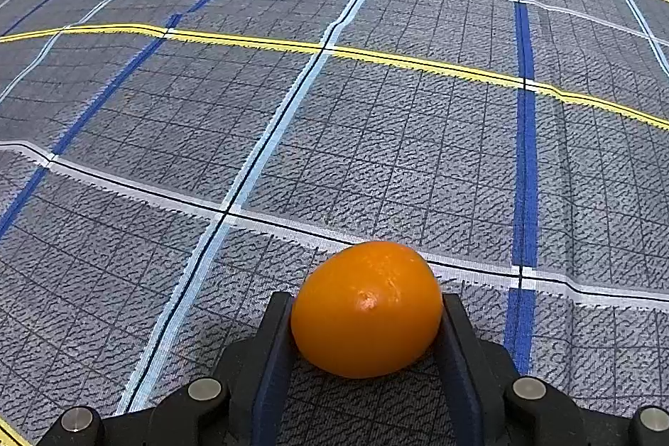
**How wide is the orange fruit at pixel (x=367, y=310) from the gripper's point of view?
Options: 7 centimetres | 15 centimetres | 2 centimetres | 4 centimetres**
4 centimetres

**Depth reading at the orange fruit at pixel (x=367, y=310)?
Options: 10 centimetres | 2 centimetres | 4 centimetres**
10 centimetres

